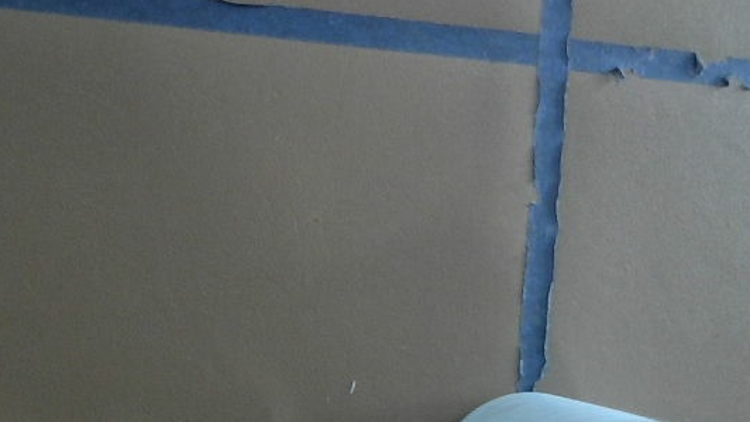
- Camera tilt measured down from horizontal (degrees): 84°
